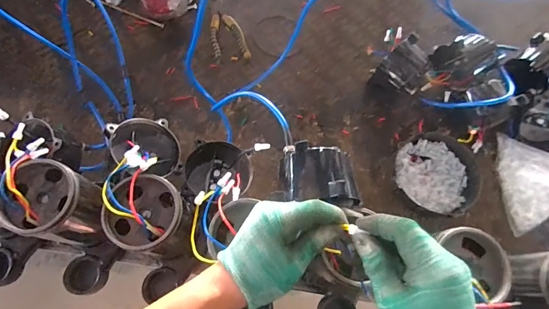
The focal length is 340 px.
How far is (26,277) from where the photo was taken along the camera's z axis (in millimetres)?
1382

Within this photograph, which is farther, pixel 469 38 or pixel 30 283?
pixel 30 283

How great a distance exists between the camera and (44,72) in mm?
629

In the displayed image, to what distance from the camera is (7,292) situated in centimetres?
138.6

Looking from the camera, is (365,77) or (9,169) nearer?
(9,169)

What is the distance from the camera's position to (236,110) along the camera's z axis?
2.148 feet

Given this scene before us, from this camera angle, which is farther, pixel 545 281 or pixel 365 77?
pixel 365 77

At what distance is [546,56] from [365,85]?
315mm

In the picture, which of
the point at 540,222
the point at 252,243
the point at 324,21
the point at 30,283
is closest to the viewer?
the point at 252,243

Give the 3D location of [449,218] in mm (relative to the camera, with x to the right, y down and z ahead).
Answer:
(296, 107, 585)

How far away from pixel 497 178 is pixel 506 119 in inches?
4.21

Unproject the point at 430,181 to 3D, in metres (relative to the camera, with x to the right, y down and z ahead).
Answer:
(0.273, 0.046, 0.604)

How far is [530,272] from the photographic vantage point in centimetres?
43.0

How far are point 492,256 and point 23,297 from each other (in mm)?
1698

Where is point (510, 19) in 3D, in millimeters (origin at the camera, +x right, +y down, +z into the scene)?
(514, -294, 751)

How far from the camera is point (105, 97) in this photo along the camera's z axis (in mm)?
633

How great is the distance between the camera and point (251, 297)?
1.039 feet

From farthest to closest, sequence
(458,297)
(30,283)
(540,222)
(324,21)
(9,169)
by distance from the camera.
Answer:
(30,283) > (324,21) > (540,222) > (9,169) > (458,297)

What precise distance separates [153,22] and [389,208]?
1.925 ft

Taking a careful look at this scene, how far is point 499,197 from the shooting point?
0.620 meters

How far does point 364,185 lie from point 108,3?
2.055 feet

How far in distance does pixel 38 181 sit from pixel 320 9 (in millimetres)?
595

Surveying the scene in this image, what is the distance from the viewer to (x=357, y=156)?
0.620m
